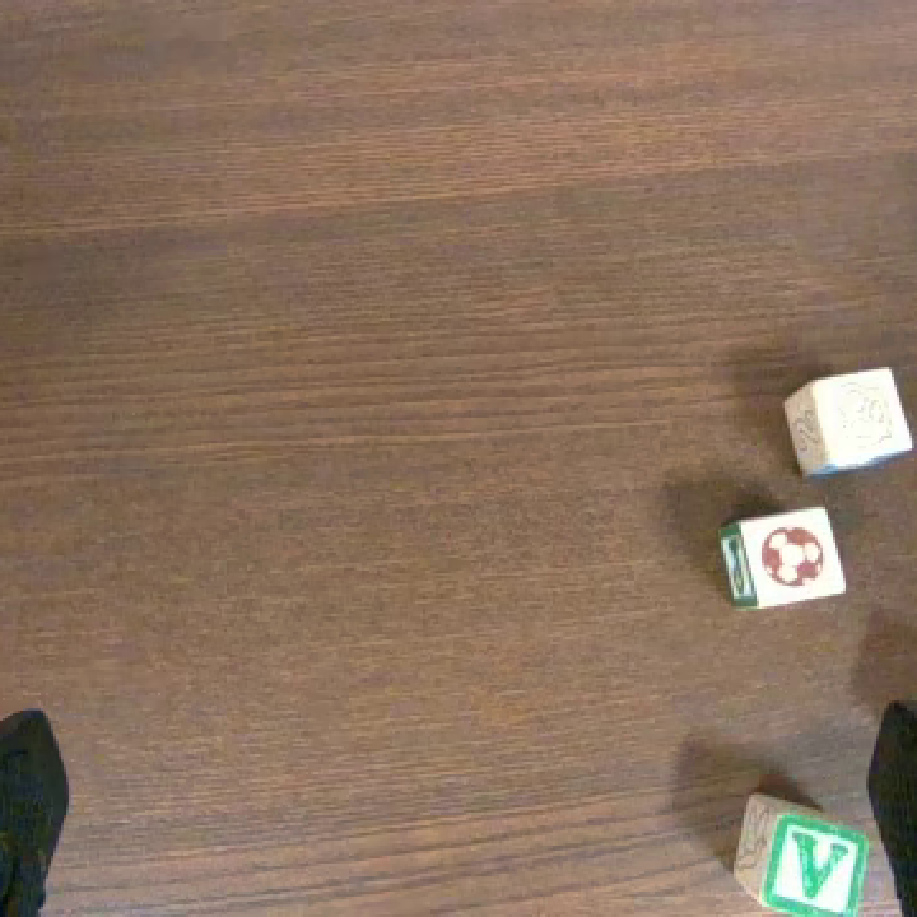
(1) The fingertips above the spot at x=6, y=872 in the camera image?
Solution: yes
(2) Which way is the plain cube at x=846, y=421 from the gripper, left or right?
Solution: right
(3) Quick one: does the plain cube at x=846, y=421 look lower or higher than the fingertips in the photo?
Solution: higher
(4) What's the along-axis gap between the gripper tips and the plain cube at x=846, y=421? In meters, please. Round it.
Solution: 0.20
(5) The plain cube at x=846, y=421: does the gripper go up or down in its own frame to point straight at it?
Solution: down
